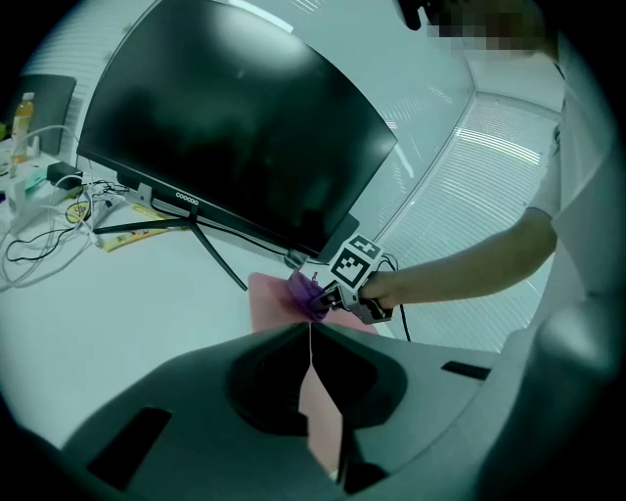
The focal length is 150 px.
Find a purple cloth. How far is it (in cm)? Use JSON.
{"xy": [303, 290], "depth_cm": 33.5}
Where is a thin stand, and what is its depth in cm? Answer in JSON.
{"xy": [190, 223], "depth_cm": 28.6}
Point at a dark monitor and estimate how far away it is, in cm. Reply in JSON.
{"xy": [272, 141], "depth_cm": 21.1}
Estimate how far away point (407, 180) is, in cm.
62.0
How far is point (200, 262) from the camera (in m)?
0.262
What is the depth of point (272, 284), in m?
0.358
